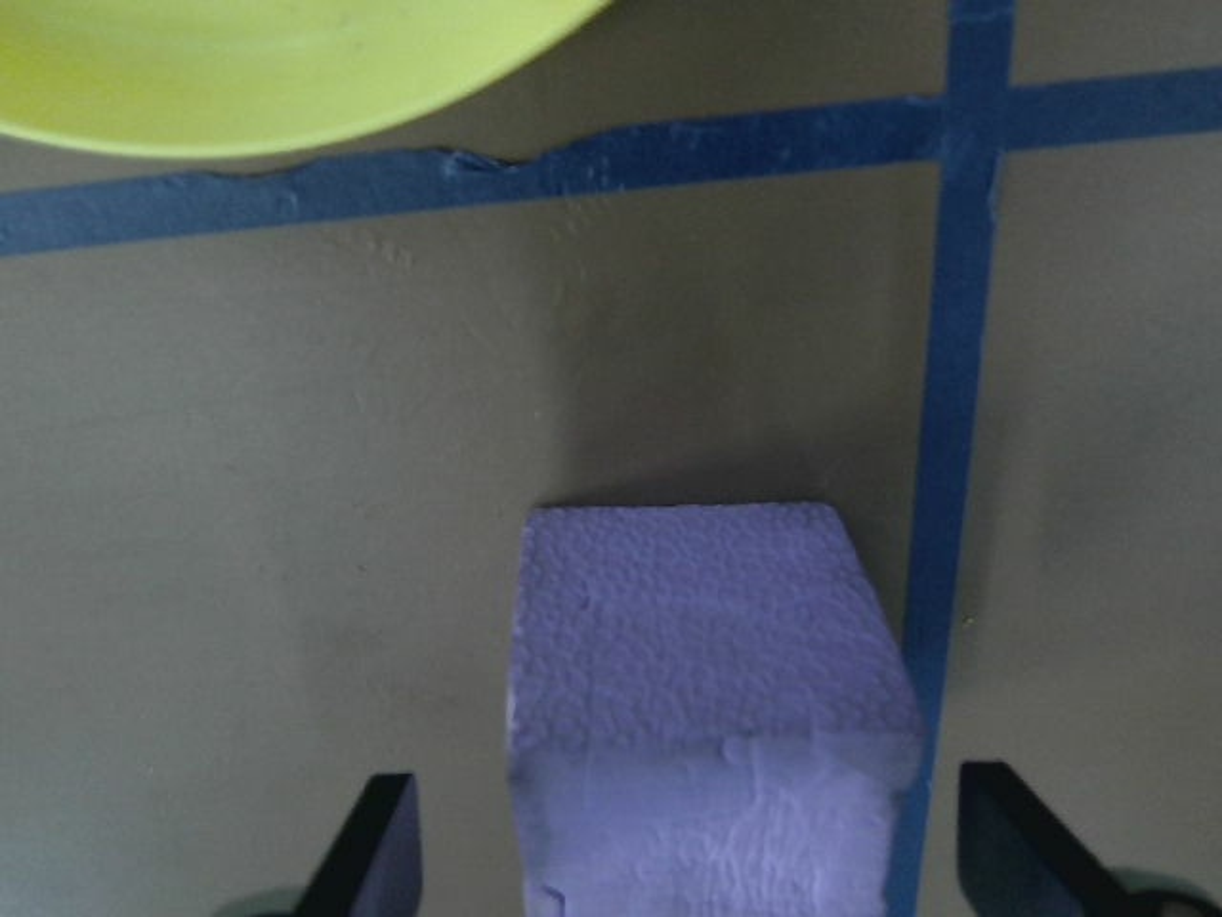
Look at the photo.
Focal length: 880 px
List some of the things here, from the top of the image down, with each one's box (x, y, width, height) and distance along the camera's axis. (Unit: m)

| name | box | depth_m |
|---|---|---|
| yellow bowl | [0, 0, 609, 159] | 0.124 |
| purple foam block | [510, 504, 410, 413] | 0.126 |

